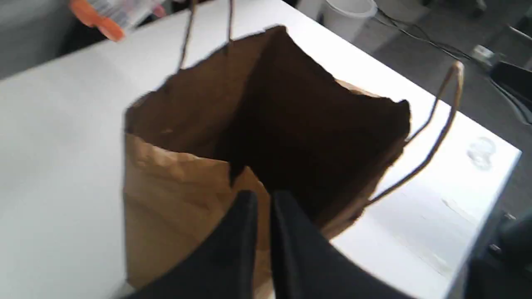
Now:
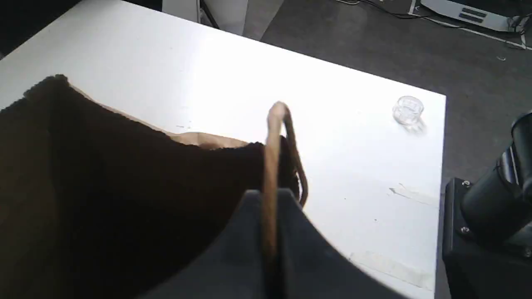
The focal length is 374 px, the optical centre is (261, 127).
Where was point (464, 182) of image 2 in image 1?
[506, 215]
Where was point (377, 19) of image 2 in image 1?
[477, 76]
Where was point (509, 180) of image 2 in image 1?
out of view
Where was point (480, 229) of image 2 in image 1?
[508, 251]
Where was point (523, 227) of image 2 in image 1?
out of view
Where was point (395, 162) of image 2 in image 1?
[455, 183]
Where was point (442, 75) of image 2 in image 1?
[524, 151]
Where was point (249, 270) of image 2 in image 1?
on the gripper
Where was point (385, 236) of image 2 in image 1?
[427, 230]
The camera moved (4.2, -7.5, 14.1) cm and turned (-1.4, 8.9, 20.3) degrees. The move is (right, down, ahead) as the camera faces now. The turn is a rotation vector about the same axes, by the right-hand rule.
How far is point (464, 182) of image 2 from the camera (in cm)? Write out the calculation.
Same point in image 1: (506, 215)
Lens distortion: small
With the camera's turn undone = (506, 215) rotated by (1.4, -8.9, -20.3) degrees = (442, 126)
Shift in y = 126 - 182 = -56 px
Pixels from centre = 126 - 127 = -1 px
Depth = (focal length * move down - pixels from centre * move ahead) / shift = (374 * (-7.5) - (-1) * 14.1) / (-56) = (-2805 - (-14.1)) / (-56) = -2790.9 / (-56) = 49.8 cm
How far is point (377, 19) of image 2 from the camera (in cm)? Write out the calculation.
Same point in image 1: (477, 76)
Lens distortion: small
With the camera's turn undone = (477, 76) rotated by (1.4, -8.9, -20.3) degrees = (378, 13)
Shift in y = 13 - 19 = -6 px, too small to triangulate
Estimated depth ≈ 224.1 cm
